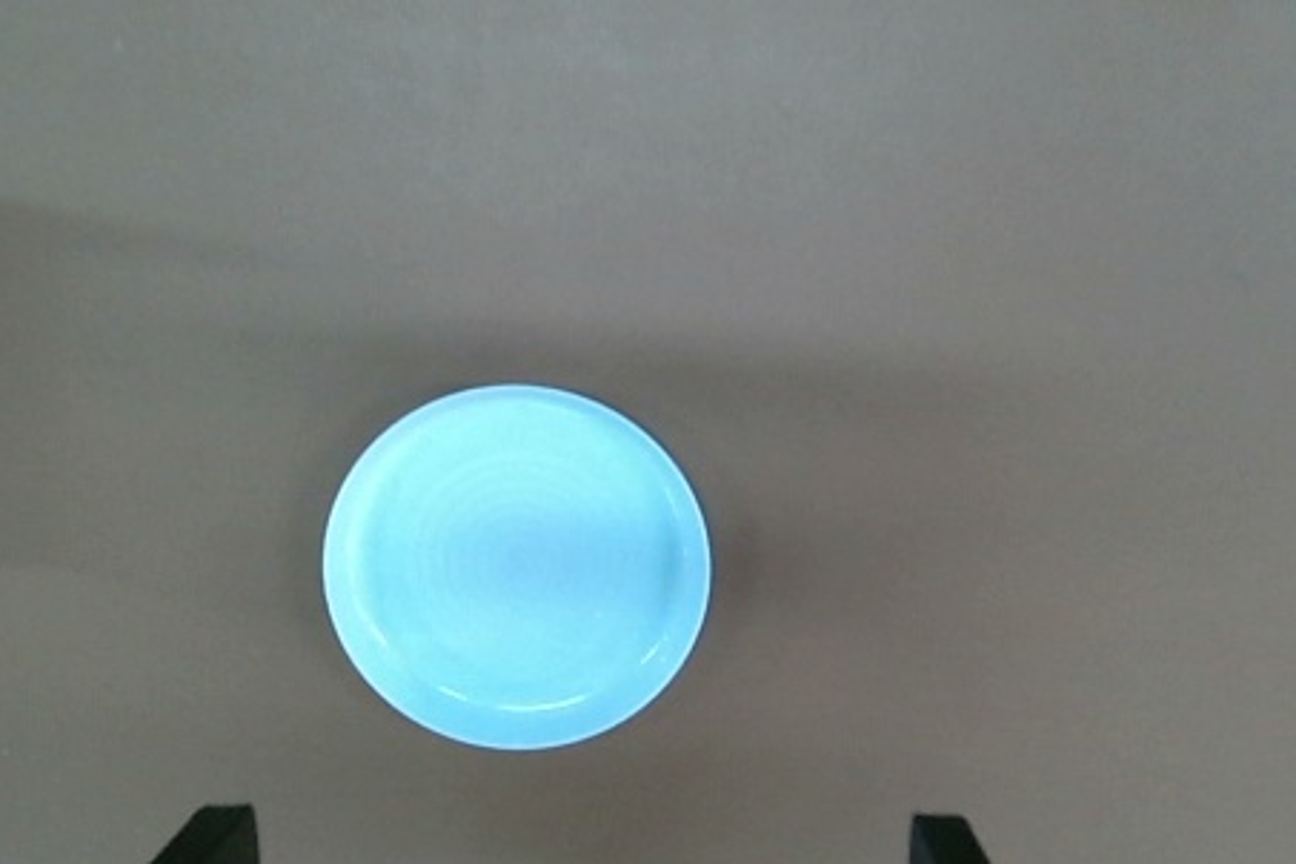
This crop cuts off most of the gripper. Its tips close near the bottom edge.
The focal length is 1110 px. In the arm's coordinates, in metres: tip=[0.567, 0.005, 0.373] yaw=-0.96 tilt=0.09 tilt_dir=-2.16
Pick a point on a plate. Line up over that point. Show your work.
Plate: at (522, 562)
Going straight down, the gripper lands at: (611, 409)
Offset right in the picture ≈ -0.045 m
Offset up in the picture ≈ -0.077 m
Picture right, in the arm's axes = (cos(yaw), sin(yaw)) = (cos(-0.96), sin(-0.96)) = (0.574, -0.819)
Picture up, in the arm's axes = (-sin(yaw), cos(yaw)) = (0.819, 0.574)
Move = offset right × picture right + offset up × picture up = -0.045 × (0.574, -0.819) + (-0.077) × (0.819, 0.574) = (-0.089, -0.007) m
New position = tip + move = (0.567, 0.005) + (-0.089, -0.007) = (0.478, -0.002) m
Length of the move = √((-0.089)² + (-0.007)²) = 0.089 m
Lined up already (within 0.02 m)? 0.089 ≥ 0.02, so no
